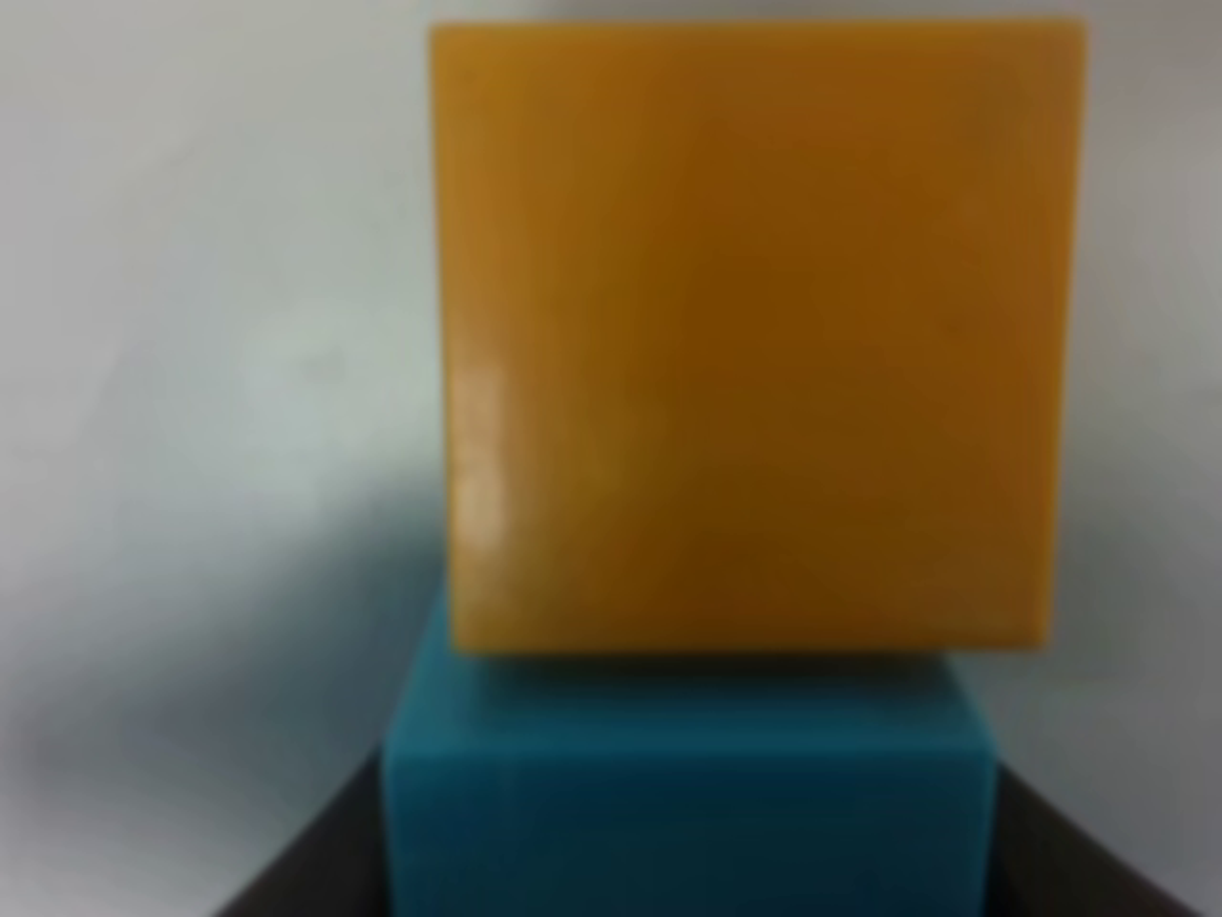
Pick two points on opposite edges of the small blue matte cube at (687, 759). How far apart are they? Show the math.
Actual size: about 4.1 cm
Opposite edges: (384, 759), (993, 759)
Size in pixels = 993 - 384 = 609 px
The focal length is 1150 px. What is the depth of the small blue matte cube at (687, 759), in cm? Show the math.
Distance from the camera = focal length * actual size / size in pixels = 1150 * 4.1 / 609 = 7.7 cm
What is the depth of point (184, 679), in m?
0.12
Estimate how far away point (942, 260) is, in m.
0.08
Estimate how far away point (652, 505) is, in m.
0.08
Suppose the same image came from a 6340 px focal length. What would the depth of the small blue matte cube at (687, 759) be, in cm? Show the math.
Distance from the camera = focal length * actual size / size in pixels = 6340 * 4.1 / 609 = 42.7 cm
